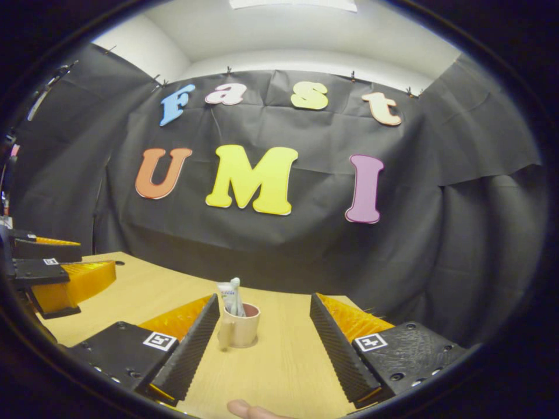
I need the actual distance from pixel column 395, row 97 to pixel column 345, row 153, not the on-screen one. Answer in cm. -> 67.8 cm or so.
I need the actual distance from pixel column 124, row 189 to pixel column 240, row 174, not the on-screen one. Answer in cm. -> 67.8 cm or so.
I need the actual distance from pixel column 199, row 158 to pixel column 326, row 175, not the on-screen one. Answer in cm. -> 60.7 cm or so.
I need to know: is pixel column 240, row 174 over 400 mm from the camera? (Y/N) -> Y
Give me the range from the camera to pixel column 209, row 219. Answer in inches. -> It's about 30.0 in away.
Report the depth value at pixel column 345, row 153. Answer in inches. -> Roughly 29.6 in from the viewpoint.
